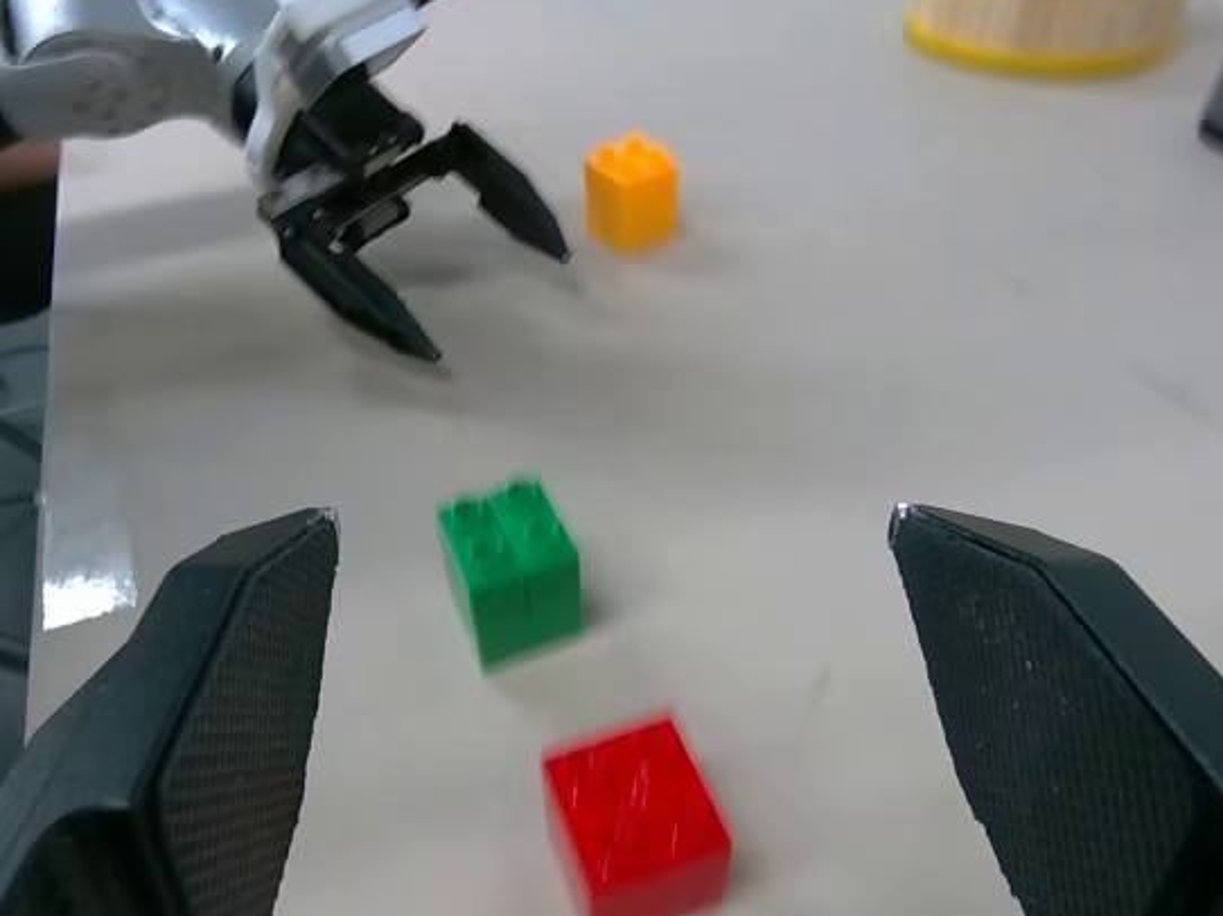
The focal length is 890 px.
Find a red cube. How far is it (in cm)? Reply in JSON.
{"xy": [637, 826], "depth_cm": 17.9}
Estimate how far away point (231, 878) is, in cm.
6.8
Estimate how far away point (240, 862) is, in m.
0.070
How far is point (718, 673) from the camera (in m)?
0.236
